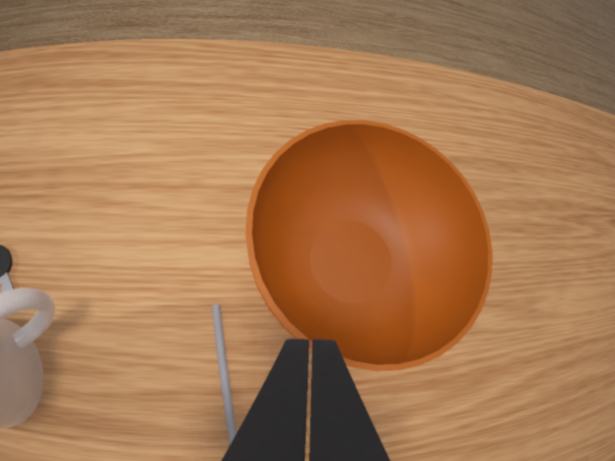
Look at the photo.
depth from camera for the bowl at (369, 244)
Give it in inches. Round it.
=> ~10 inches.
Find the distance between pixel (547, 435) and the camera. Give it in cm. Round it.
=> ~23 centimetres.
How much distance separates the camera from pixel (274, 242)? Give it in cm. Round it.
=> ~22 centimetres.
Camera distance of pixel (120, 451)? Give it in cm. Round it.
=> ~18 centimetres.
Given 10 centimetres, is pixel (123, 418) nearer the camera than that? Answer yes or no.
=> No.
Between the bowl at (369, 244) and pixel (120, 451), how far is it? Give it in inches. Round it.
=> ~8 inches.
